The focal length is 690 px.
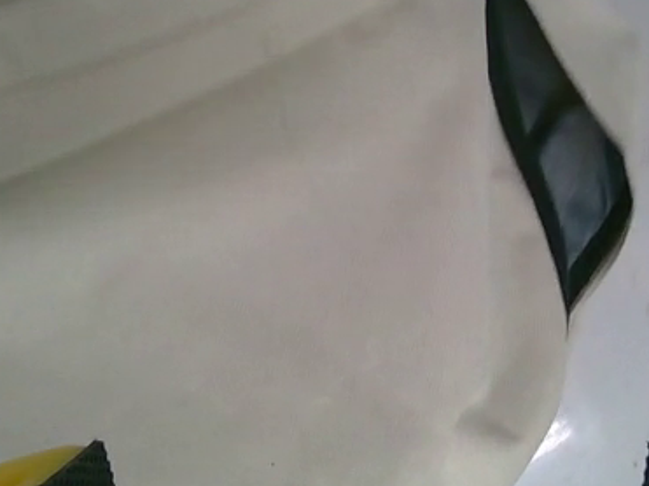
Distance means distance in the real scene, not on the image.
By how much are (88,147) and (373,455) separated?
0.394ft

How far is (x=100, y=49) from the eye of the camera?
187mm

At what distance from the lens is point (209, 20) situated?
18.8cm

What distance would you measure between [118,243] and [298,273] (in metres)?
0.052

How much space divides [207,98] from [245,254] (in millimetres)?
47

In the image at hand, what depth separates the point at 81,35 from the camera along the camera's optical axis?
18.4 cm

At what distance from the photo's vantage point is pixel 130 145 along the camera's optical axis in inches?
7.78

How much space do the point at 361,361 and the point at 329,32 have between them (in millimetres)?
99

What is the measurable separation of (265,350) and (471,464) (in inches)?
2.91

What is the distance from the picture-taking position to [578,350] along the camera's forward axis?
10.96 inches

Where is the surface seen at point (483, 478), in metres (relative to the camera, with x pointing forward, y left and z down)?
(0.215, -0.050, 0.074)

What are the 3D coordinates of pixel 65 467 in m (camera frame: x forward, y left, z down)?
(0.085, 0.031, 0.027)

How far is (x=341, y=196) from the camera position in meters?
0.207

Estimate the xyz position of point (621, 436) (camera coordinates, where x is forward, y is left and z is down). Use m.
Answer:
(0.284, -0.125, 0.081)

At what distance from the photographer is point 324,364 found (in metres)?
0.207

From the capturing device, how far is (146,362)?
0.198m

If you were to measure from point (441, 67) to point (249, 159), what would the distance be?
2.62 inches

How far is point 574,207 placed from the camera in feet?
0.800
